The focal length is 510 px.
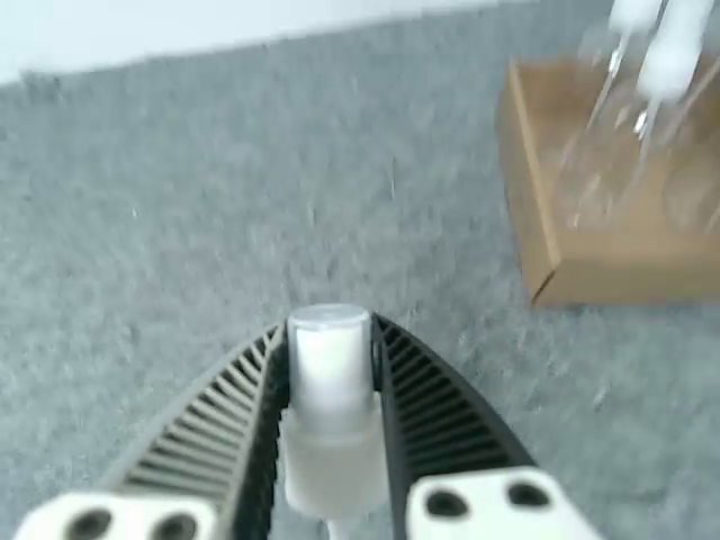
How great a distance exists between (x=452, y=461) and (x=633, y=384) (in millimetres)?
257

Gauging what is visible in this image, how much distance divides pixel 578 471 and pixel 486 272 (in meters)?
0.131

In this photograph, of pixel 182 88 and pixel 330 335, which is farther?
pixel 182 88

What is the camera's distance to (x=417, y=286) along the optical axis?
0.335 meters

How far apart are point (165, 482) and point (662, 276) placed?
1.034ft

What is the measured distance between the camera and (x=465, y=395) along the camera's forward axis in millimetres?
101

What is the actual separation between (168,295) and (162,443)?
258mm

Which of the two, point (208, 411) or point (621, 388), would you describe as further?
point (621, 388)

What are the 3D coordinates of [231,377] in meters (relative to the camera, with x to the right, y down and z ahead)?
(-0.028, 0.023, 0.111)

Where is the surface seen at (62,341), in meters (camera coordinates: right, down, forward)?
(-0.186, 0.043, 0.320)

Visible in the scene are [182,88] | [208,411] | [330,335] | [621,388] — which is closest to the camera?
[208,411]

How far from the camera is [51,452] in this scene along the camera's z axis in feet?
0.950

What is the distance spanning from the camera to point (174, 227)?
358 millimetres

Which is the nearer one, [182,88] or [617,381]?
[617,381]

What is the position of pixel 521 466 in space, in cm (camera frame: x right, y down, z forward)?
(2.6, 3.1, 8.3)

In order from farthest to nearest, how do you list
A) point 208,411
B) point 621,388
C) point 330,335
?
1. point 621,388
2. point 330,335
3. point 208,411

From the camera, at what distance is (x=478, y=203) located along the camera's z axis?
375 mm

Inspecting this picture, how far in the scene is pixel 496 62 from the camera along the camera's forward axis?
1.536 feet

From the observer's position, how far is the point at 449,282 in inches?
13.25

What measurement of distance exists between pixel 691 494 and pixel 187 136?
0.410 meters

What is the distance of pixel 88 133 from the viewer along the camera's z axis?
405 millimetres

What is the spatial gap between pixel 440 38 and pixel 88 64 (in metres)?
0.326

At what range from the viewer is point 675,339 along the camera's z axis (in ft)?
1.019
